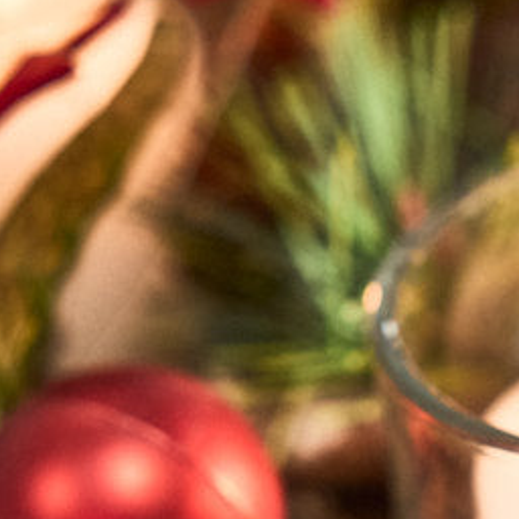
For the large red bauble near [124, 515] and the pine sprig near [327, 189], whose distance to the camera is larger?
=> the pine sprig
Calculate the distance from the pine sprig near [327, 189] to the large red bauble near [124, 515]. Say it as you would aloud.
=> ten centimetres
